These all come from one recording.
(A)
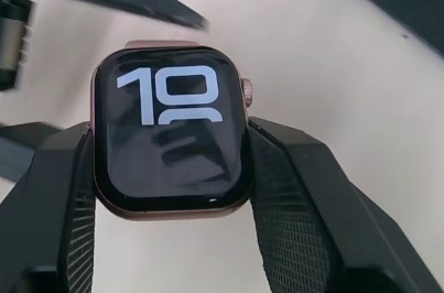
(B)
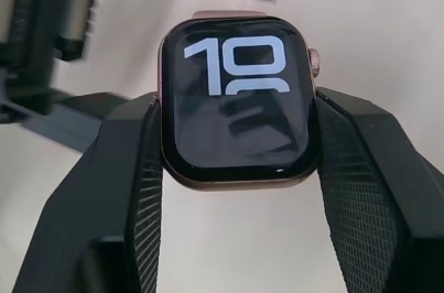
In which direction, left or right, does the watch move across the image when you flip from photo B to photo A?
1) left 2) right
1
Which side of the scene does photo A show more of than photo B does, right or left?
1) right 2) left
1
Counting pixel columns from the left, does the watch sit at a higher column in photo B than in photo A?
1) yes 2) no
1
